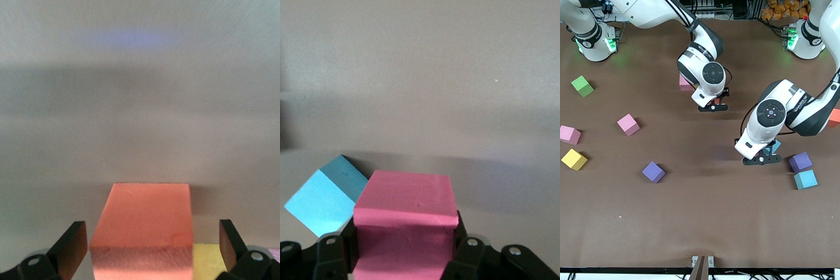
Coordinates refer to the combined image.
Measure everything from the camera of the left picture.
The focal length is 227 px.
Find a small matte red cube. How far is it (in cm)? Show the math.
Pixel: (147, 224)
Opposite edges: (95, 231), (192, 231)
Size in pixels = 192 - 95 = 97 px
Physical size: about 5.7 cm
Distance from the camera = focal length * physical size / size in pixels = 227 * 5.7 / 97 = 13.3 cm
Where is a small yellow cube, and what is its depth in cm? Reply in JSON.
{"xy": [209, 259], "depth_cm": 18.9}
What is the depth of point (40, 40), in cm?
13.9
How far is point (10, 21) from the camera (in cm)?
13.5
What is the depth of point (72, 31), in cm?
13.7
